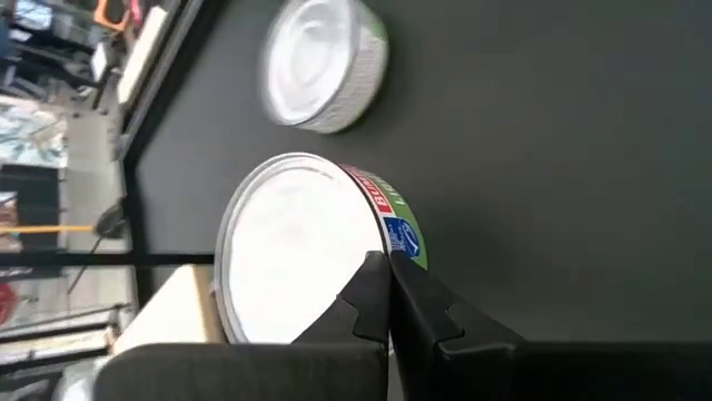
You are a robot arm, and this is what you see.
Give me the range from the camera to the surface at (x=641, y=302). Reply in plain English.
Around 12.3 cm.
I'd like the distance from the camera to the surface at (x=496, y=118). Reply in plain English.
16.4 cm or so.
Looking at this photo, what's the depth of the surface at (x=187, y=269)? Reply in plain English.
Looks like 26.4 cm.
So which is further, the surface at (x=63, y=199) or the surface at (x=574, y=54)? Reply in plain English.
The surface at (x=63, y=199).
